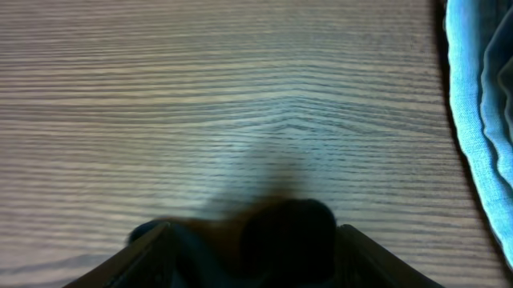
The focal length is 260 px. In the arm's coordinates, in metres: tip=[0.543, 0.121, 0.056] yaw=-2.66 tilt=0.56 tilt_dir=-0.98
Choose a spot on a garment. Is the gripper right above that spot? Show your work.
Garment: at (479, 18)
Where the gripper would land: (260, 214)
Error right in the image: about 0.117 m
Error up in the image: about 0.107 m
Image right, in the arm's axes = (cos(yaw), sin(yaw)) = (cos(-2.66), sin(-2.66)) = (-0.886, -0.463)
Image up, in the arm's axes = (-sin(yaw), cos(yaw)) = (0.463, -0.886)
Move = error right * image right + error up * image up = 0.117 * (-0.886, -0.463) + 0.107 * (0.463, -0.886) = (-0.054, -0.149) m
New position = tip + move = (0.543, 0.121) + (-0.054, -0.149) = (0.489, -0.028) m
Distance to move = sqrt((-0.054)^2 + (-0.149)^2) = 0.158 m
Lined up (within 0.02 m)? 0.158 >= 0.02, so no
